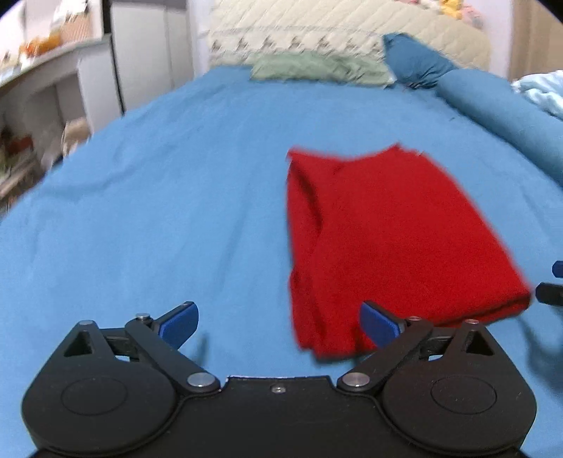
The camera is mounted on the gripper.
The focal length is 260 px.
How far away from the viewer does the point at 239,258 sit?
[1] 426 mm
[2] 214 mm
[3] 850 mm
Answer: 2
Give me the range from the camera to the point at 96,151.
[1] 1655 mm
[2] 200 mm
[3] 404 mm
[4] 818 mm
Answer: 3
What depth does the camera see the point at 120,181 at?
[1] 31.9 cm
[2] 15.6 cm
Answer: 1
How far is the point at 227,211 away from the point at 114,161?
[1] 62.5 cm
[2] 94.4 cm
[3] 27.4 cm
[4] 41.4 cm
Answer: 3
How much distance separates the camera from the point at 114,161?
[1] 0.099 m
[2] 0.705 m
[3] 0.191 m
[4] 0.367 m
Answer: 4
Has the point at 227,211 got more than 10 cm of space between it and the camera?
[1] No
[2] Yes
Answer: 2
